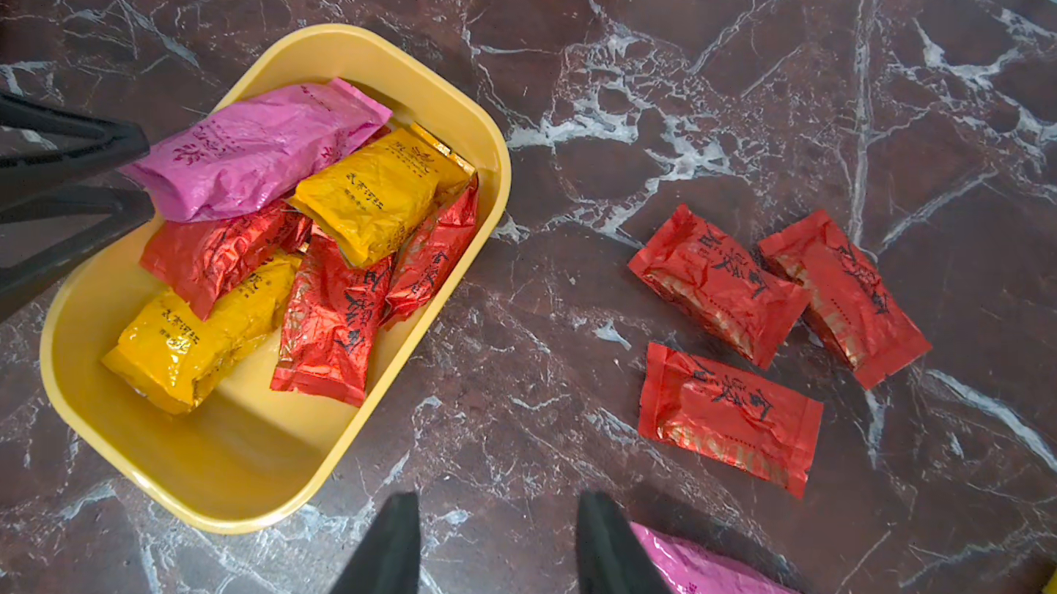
The breadth of the red tea bag near (711, 409) is about 2.0 inches.
Width-wise, the red sachet near (857, 321) comes in at 2.2 inches.
Between the red sachet near (857, 321) and the yellow tea bag near (174, 354), the distance is 15.9 inches.
The camera is separated from the red tea bag near (711, 409) by 11.6 inches.
